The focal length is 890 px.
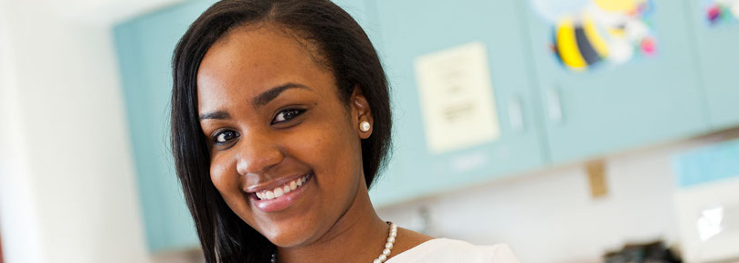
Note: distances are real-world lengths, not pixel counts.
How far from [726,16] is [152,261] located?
2.05 meters

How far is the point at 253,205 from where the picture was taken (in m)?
0.91

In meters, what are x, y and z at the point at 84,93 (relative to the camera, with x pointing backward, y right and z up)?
(-3.02, -0.96, 0.13)

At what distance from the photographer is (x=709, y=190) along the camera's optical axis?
228 cm

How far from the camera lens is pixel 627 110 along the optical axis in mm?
2458

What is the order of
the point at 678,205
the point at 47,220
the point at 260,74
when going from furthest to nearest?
the point at 47,220, the point at 678,205, the point at 260,74

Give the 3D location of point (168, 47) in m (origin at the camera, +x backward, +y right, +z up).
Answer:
(-3.03, -0.68, 0.29)

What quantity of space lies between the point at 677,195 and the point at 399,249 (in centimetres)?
154

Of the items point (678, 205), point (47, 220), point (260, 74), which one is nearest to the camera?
point (260, 74)

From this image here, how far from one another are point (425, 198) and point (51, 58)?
1.32 metres

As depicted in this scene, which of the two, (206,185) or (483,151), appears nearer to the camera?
(206,185)

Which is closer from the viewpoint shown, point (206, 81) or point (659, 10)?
point (206, 81)

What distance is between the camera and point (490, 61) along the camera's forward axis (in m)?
2.62

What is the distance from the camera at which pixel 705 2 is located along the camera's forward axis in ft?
7.79

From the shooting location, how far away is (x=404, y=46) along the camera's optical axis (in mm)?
2713

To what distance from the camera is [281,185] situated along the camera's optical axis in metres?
0.87

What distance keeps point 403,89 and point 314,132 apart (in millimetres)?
1848

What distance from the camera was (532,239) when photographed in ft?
9.43

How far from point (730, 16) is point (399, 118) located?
0.93 metres

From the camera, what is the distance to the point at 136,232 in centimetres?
310

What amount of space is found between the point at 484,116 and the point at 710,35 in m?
0.66

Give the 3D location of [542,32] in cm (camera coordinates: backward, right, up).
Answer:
(-255, 49, 28)
